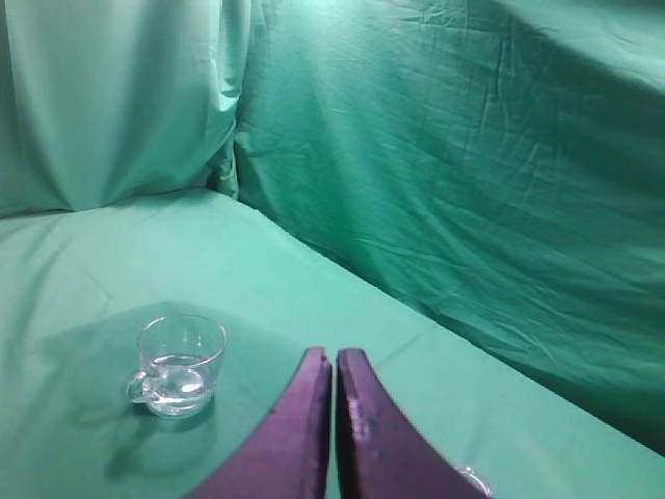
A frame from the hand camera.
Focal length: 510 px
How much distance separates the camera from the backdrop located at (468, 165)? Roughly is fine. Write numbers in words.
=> twenty-eight inches
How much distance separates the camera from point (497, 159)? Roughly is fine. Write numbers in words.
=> twenty-seven inches
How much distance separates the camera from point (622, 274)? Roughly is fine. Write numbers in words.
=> twenty-four inches
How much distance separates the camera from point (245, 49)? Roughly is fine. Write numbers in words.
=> thirty-seven inches
